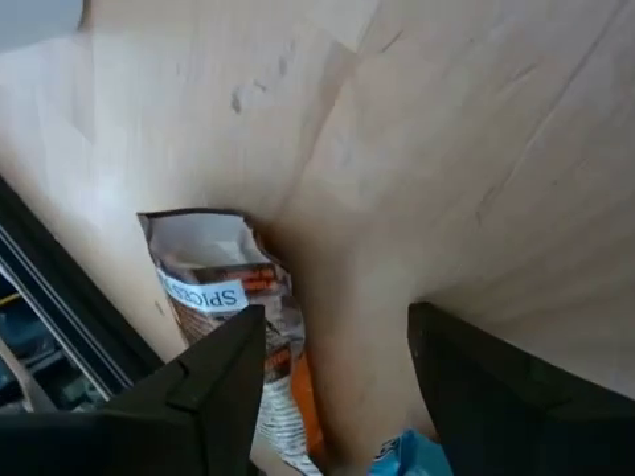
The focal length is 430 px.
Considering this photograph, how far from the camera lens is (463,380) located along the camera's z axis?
7.9 centimetres

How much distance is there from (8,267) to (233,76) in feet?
0.912

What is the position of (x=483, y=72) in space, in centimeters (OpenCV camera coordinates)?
(2.9, -2.9, 7.5)

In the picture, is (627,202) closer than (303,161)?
Yes

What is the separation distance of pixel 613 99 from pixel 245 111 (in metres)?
0.080

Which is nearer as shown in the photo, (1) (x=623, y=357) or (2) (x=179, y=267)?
(1) (x=623, y=357)

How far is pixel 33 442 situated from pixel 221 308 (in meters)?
0.093

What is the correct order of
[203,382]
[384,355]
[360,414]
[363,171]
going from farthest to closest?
1. [360,414]
2. [384,355]
3. [363,171]
4. [203,382]

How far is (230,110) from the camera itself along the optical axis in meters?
0.117

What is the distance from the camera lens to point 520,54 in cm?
7.1

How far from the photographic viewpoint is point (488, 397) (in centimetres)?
7.1

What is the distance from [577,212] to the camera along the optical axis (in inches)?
3.02

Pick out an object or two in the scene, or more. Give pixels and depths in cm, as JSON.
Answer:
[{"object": "crinkled packet", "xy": [221, 286], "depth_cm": 12.4}]

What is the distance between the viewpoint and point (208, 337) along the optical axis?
0.271 ft

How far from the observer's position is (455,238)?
9.3 centimetres

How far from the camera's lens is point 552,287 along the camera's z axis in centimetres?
8.5

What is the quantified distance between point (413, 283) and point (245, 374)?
0.047 m

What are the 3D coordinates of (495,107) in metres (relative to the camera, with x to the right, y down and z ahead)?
(0.031, -0.023, 0.077)
